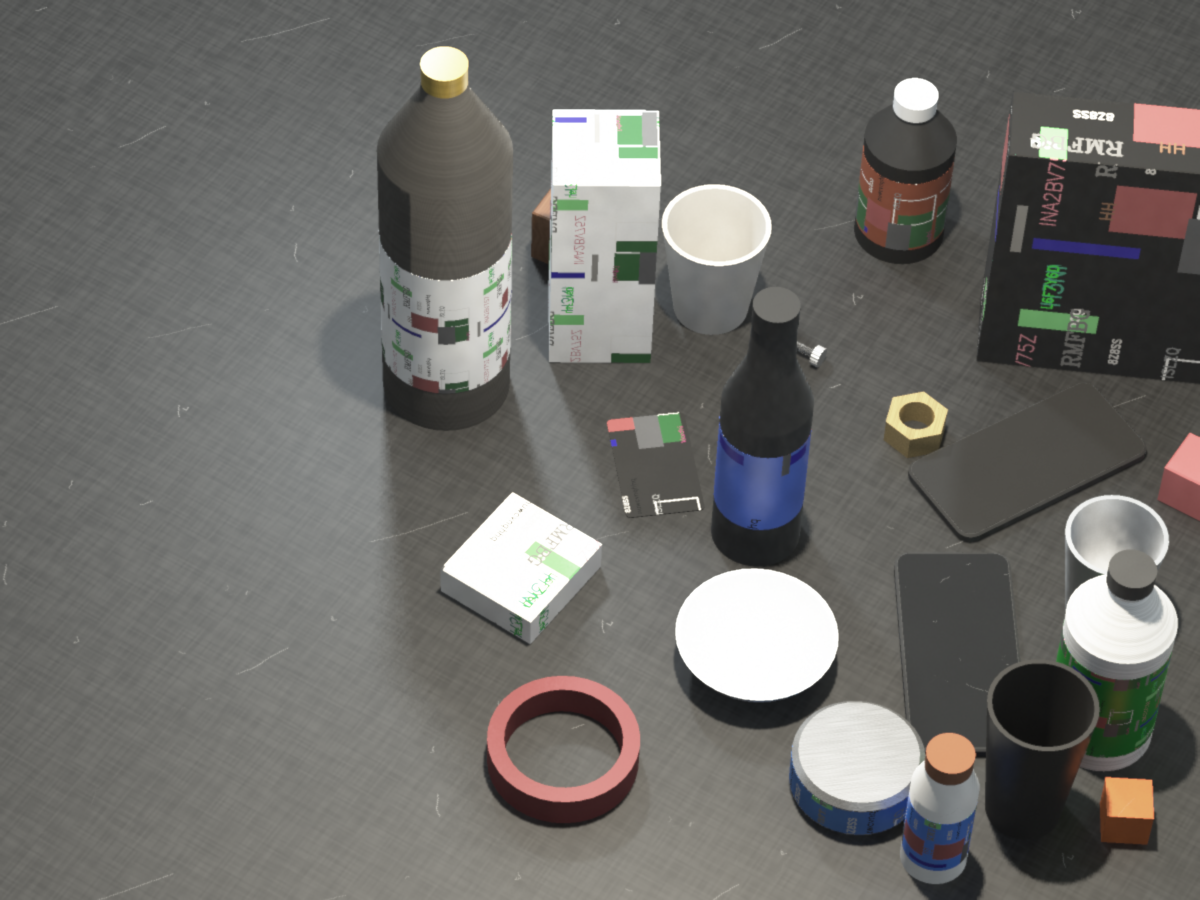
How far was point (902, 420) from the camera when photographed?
266.1cm

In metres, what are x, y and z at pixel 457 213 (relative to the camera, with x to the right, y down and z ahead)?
(-0.091, -0.152, 2.480)

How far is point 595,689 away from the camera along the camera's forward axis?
97.87 inches

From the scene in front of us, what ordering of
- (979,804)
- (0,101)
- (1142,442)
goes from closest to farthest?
1. (979,804)
2. (1142,442)
3. (0,101)

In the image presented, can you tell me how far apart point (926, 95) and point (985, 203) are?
15.4 cm

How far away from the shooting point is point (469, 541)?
2557 millimetres

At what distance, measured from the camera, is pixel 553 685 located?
2487 millimetres

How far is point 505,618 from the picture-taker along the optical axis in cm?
253.4

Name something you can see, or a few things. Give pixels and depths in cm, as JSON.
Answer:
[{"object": "box", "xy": [603, 235], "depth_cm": 258.8}]

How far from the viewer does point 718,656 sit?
253.0 centimetres

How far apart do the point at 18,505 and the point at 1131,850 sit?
2.538 feet

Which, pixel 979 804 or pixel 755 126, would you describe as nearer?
pixel 979 804

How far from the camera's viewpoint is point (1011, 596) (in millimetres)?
2562

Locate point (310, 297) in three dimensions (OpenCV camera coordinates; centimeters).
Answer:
(-20.4, -10.7, 272.2)

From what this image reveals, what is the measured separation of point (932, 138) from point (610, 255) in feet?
0.821

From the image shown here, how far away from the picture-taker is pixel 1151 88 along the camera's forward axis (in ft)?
9.431

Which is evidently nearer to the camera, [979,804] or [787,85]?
[979,804]

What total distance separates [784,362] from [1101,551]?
27.0 centimetres
